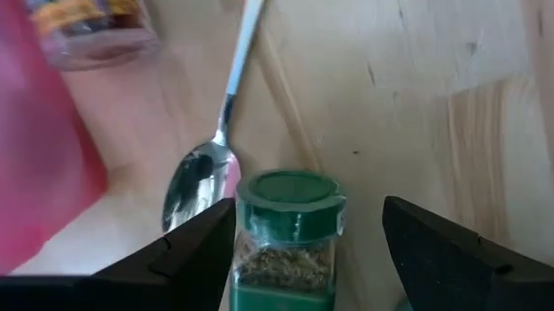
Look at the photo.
Please compute the straight-line distance between the spoon at column 202, row 167 and point column 391, row 238. (Unit: centimeters)
Answer:
8.4 cm
What's the z-distance of the spoon at column 202, row 167 from the camera in centimeters?
Answer:
14.0 cm
Camera-wise, point column 194, row 174 or point column 391, row 238, which is closer?
Answer:
point column 391, row 238
Hey, which is nearer the camera, point column 440, row 92 or point column 154, row 99?
Answer:
point column 440, row 92
